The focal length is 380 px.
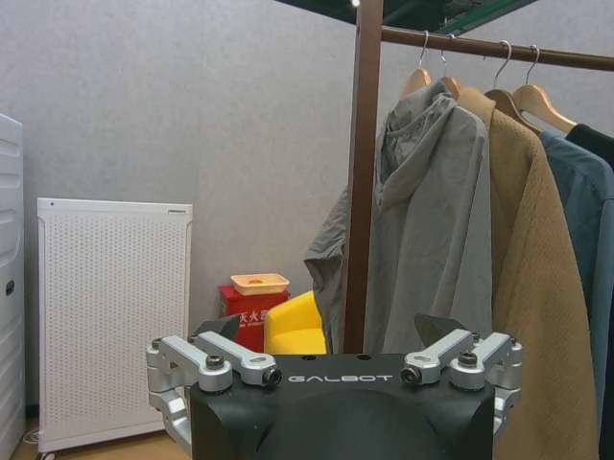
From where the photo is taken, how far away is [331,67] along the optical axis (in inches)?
89.11

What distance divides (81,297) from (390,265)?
1269 mm

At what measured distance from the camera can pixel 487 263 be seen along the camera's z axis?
0.462m

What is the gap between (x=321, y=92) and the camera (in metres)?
2.259

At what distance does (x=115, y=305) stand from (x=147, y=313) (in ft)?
0.409

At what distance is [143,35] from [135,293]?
123.4 cm

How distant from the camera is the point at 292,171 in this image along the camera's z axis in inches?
88.30

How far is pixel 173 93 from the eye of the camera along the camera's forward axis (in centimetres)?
189.1

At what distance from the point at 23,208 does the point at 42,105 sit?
0.464m

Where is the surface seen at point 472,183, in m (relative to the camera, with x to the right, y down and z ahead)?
(0.207, -0.066, 0.478)

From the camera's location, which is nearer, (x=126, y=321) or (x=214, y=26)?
(x=126, y=321)

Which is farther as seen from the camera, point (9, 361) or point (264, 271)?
point (264, 271)

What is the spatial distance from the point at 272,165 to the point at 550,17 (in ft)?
5.111

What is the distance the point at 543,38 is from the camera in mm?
1828

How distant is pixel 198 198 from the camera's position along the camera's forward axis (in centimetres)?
200.5

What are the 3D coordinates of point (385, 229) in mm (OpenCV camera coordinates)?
(128, -10, 640)

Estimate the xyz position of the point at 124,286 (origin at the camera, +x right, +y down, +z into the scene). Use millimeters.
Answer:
(-725, 199, 1469)

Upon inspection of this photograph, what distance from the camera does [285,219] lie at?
89.21 inches

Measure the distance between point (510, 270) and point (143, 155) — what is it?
1.828m

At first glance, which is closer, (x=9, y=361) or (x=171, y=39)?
(x=9, y=361)

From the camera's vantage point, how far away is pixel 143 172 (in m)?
1.876
